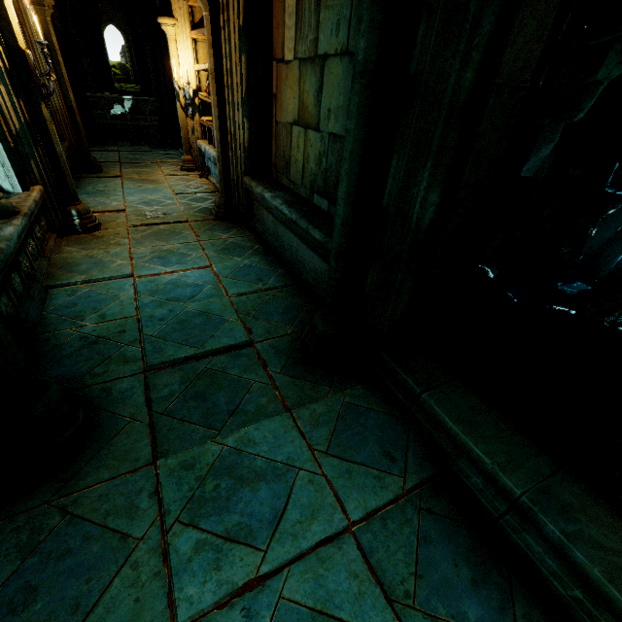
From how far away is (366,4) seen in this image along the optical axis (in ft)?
5.63

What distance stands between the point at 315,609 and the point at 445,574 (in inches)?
30.0

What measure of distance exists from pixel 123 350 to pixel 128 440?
1.03 metres

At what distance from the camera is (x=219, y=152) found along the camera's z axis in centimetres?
540

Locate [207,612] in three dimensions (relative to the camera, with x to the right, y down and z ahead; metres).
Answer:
(-0.51, 1.49, 1.54)

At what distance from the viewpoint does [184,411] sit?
8.18 feet

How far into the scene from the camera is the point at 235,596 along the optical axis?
1596 mm

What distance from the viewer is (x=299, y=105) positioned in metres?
4.20

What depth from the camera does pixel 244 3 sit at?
13.7 feet

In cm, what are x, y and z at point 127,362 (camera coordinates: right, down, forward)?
(-167, 47, 283)

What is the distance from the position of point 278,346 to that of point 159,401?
1162 mm

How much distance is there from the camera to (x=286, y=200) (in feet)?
14.5

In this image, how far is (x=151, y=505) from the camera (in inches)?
74.9

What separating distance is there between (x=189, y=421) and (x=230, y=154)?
458 cm

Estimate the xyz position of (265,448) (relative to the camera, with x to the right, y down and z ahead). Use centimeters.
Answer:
(-32, 98, 222)

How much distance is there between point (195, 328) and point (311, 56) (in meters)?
3.48

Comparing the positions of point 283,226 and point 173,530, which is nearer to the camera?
point 173,530

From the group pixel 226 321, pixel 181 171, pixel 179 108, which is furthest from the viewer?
pixel 181 171

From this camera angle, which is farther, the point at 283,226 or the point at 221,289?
the point at 283,226

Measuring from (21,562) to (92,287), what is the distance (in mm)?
2907

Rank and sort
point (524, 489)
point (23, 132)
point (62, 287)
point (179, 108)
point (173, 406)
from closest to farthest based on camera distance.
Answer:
1. point (524, 489)
2. point (173, 406)
3. point (62, 287)
4. point (23, 132)
5. point (179, 108)

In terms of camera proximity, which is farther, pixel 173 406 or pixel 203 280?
pixel 203 280

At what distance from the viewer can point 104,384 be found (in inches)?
103
